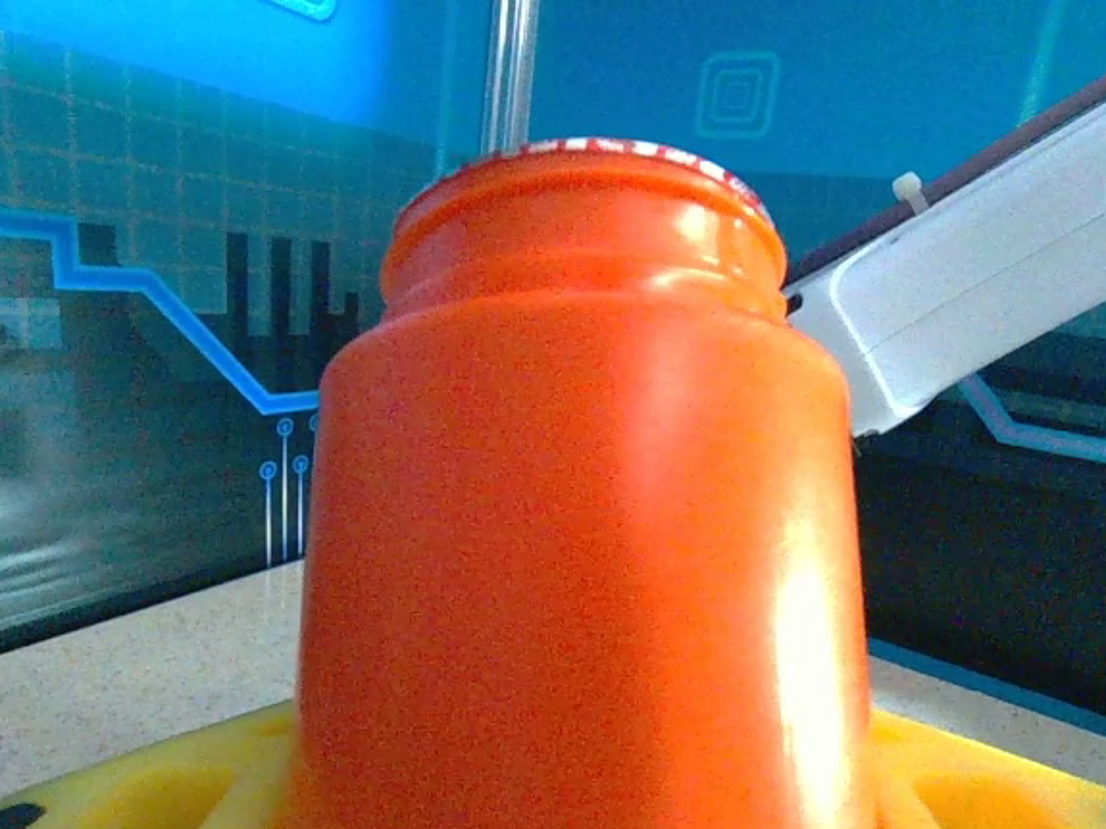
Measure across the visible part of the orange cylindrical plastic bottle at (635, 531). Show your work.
Actual size ≈ 4.7 cm
Opposite edges: (310, 531), (854, 531)
Apparent size = 854 - 310 = 544 px
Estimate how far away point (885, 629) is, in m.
0.700
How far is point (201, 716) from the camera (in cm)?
47.0
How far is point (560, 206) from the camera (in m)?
0.061
